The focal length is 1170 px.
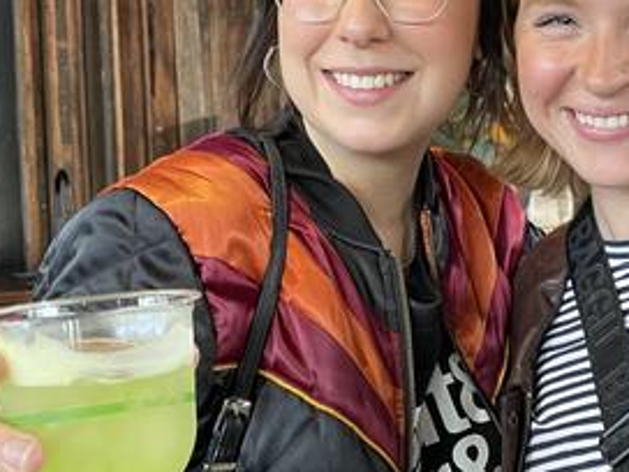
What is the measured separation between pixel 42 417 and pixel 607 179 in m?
0.78

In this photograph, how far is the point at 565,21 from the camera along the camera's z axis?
1.46 metres

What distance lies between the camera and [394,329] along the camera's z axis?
1437mm

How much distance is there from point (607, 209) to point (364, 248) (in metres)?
0.33

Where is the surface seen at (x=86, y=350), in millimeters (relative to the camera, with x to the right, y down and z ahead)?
(-182, 93, 973)

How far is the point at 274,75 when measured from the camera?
183 cm

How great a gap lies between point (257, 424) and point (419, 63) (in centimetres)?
55

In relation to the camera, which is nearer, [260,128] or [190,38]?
[260,128]

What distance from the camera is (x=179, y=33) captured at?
6.40 metres

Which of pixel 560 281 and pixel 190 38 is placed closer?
pixel 560 281

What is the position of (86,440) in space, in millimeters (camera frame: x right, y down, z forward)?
(-179, 162, 952)

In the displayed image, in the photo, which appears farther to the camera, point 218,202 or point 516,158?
point 516,158

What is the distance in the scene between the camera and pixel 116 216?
1.34 meters

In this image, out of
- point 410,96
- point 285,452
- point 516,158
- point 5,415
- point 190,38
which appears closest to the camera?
point 5,415

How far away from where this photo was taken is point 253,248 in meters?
1.36

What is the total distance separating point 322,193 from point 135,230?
0.26m

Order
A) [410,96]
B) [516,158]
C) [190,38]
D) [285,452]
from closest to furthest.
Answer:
1. [285,452]
2. [410,96]
3. [516,158]
4. [190,38]

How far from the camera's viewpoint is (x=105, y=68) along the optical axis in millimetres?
5781

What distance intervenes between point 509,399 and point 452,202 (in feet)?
1.28

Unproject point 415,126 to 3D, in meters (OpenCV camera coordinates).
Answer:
(0.13, -0.15, 1.56)

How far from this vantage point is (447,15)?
61.7 inches

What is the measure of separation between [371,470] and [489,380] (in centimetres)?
29

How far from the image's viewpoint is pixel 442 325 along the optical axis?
1575mm
